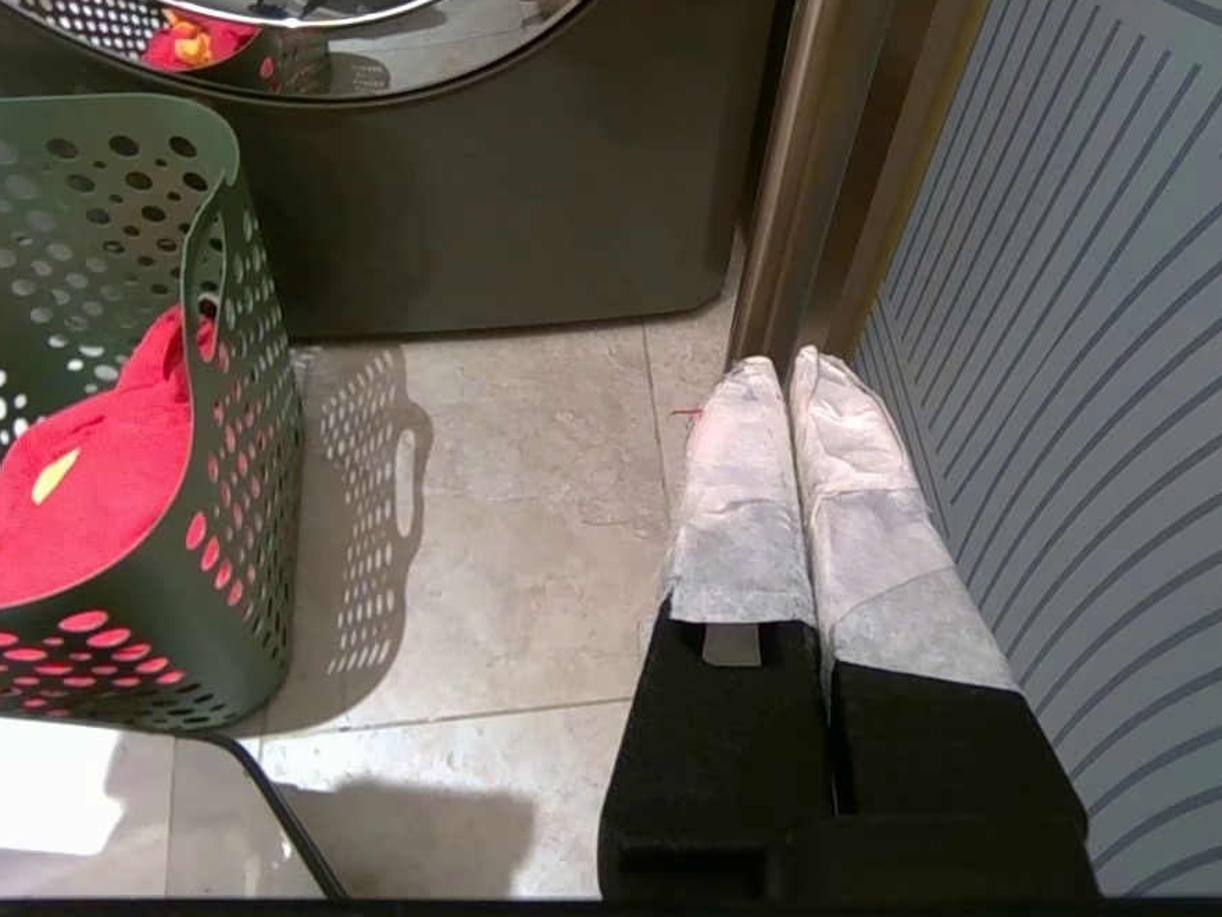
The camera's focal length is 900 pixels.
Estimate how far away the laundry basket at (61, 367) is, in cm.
63.5
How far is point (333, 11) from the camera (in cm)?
63.1
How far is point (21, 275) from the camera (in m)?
0.724
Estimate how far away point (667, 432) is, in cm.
91.0
